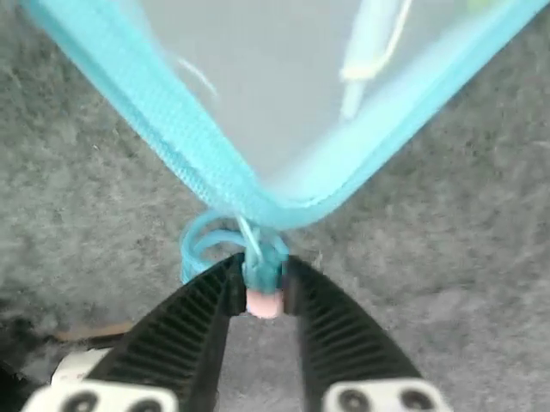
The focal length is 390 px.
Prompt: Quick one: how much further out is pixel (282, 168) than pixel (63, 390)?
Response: Pixel (282, 168) is farther by 12.6 cm.

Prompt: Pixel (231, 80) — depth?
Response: It's 18.2 cm away.

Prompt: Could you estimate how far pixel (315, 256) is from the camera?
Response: The depth is 21.9 cm.

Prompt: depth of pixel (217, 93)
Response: 18.5 cm or so.

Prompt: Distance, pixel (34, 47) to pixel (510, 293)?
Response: It comes to 27.9 cm.

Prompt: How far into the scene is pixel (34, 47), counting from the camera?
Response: It's 17.5 cm away.

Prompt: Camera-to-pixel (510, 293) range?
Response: The camera is 22.7 cm from pixel (510, 293).

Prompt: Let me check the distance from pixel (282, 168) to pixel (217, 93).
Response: That's roughly 4.8 cm.

